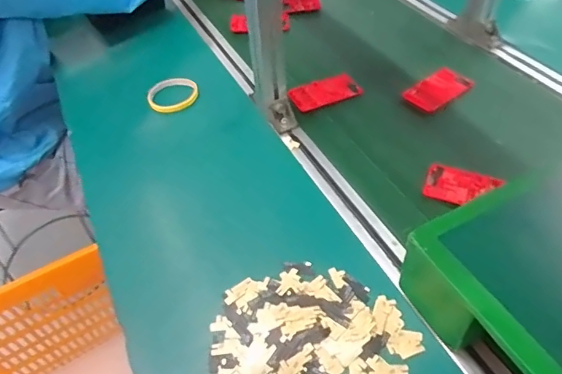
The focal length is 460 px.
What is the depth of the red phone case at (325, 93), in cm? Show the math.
Opposite edges: (291, 102), (355, 82)
Actual span ≈ 11.6 cm
Apparent span = √((355 − 291)² + (102 − 82)²) = 67 px
Depth = focal length × actual span / apparent span = 460 × 11.6 / 67 = 79.6 cm
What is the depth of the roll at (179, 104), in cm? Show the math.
Opposite edges: (146, 101), (198, 90)
Actual span ≈ 9.6 cm
Apparent span = √((198 − 146)² + (101 − 90)²) = 53 px
Depth = focal length × actual span / apparent span = 460 × 9.6 / 53 = 83.3 cm
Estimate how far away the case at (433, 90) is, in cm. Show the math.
Opposite edges: (401, 97), (473, 82)
Actual span ≈ 12.4 cm
Apparent span = √((473 − 401)² + (97 − 82)²) = 74 px
Depth = focal length × actual span / apparent span = 460 × 12.4 / 74 = 77.1 cm
